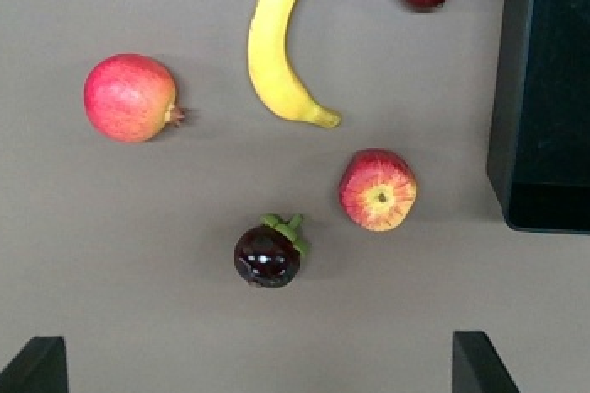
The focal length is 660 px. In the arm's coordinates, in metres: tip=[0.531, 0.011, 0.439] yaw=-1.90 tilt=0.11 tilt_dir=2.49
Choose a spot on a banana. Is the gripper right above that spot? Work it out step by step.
Banana: at (284, 93)
Where the gripper would land: (311, 74)
Gap right in the picture ≈ -0.024 m
Gap up in the picture ≈ -0.013 m
Picture right, in the arm's axes = (cos(yaw), sin(yaw)) = (cos(-1.90), sin(-1.90)) = (-0.323, -0.946)
Picture up, in the arm's axes = (-sin(yaw), cos(yaw)) = (0.946, -0.323)
Move = gap right · picture right + gap up · picture up = -0.024 · (-0.323, -0.946) + (-0.013) · (0.946, -0.323) = (-0.005, 0.027) m
New position = tip + move = (0.531, 0.011) + (-0.005, 0.027) = (0.526, 0.038) m
Distance to move = √((-0.005)² + 0.027²) = 0.027 m
Lined up (within 0.02 m)? 0.027 ≥ 0.02, so no
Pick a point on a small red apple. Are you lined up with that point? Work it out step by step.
Small red apple: at (376, 191)
Where the gripper would land: (311, 74)
Gap right in the picture ≈ 0.055 m
Gap up in the picture ≈ -0.093 m
Picture right, in the arm's axes = (cos(yaw), sin(yaw)) = (cos(-1.90), sin(-1.90)) = (-0.323, -0.946)
Picture up, in the arm's axes = (-sin(yaw), cos(yaw)) = (0.946, -0.323)
Move = gap right · picture right + gap up · picture up = 0.055 · (-0.323, -0.946) + (-0.093) · (0.946, -0.323) = (-0.106, -0.022) m
New position = tip + move = (0.531, 0.011) + (-0.106, -0.022) = (0.425, -0.011) m
Distance to move = √((-0.106)² + (-0.022)²) = 0.108 m
Lined up (within 0.02 m)? 0.108 ≥ 0.02, so no
